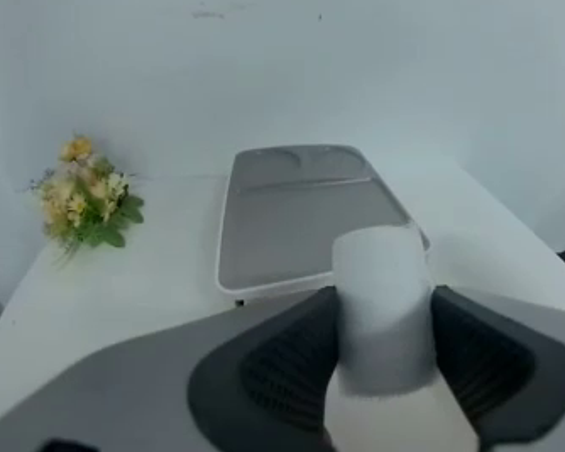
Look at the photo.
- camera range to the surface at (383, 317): 4 inches
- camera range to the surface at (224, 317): 3 inches
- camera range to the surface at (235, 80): 15 inches
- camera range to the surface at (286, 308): 3 inches
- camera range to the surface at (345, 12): 12 inches
